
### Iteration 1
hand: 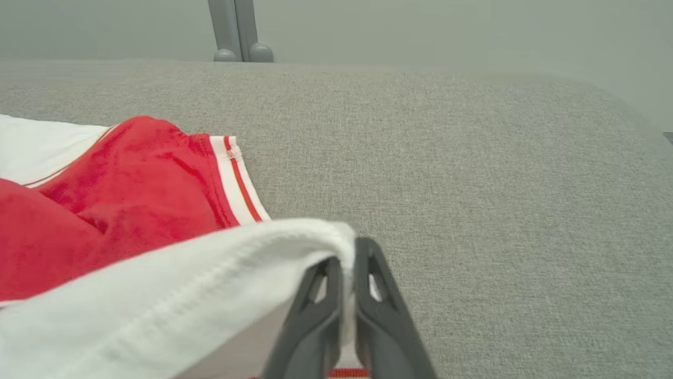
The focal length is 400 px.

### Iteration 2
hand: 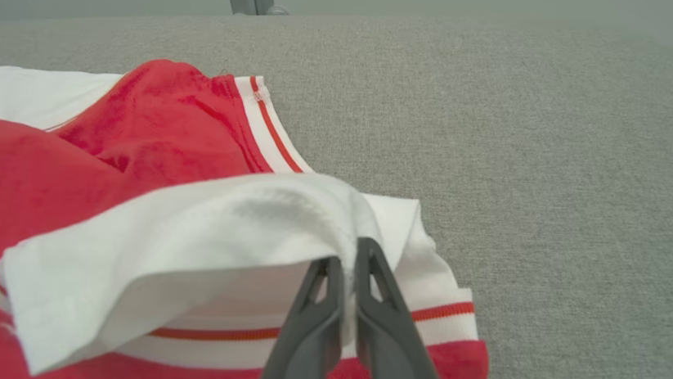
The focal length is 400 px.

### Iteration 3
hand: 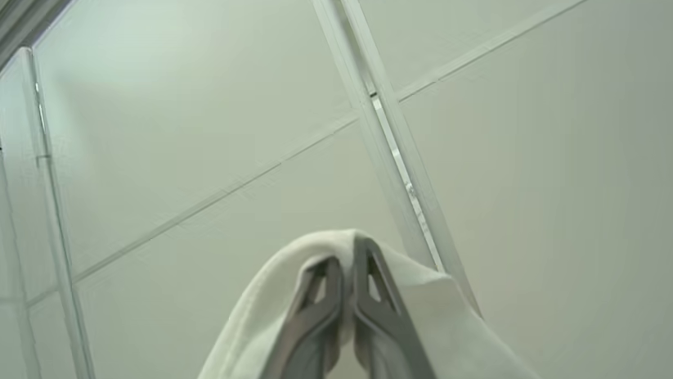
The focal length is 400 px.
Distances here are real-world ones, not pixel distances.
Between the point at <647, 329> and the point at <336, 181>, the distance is 42.8 cm.
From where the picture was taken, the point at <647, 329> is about 44.1 cm away.
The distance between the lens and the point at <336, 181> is 61.0 cm.
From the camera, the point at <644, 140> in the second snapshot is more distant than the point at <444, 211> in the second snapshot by 4.3 cm.
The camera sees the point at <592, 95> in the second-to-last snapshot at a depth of 25.9 cm.
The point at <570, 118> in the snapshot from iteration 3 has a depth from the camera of 48.5 cm.
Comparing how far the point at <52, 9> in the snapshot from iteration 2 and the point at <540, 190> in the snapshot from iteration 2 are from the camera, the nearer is the point at <540, 190> in the snapshot from iteration 2.
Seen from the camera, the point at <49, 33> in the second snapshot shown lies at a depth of 32.3 cm.
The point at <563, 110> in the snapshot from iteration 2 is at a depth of 24.5 cm.
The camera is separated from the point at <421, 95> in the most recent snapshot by 56.3 cm.
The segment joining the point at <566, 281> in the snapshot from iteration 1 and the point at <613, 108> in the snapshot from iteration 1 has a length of 22.2 cm.
